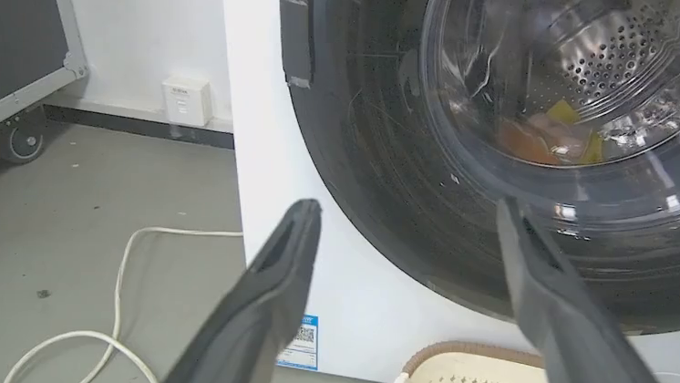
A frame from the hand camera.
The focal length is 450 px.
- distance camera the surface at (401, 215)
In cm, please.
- 38.9cm
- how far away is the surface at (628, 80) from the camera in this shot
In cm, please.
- 34.1cm
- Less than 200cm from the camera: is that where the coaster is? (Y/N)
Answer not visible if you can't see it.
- not visible
